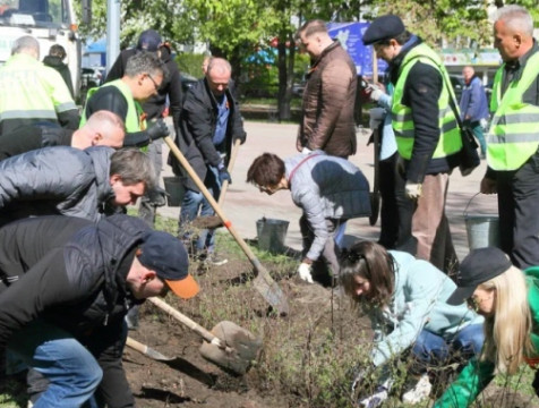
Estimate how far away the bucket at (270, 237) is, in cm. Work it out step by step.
Edges: (272, 218), (272, 253)
Actual span ~ 30.5 cm
Span in pixels = 253 - 218 = 35 px
Focal length ~ 1020 px
Depth = focal length * actual span / span in pixels = 1020 * 30.5 / 35 = 888.9 cm
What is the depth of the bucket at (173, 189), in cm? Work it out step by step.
Edges: (172, 176), (177, 207)
Actual span ~ 26.9 cm
Span in pixels = sqrt((177 - 172)**2 + (207 - 176)**2) = 31 px
Depth = focal length * actual span / span in pixels = 1020 * 26.9 / 31 = 885.1 cm
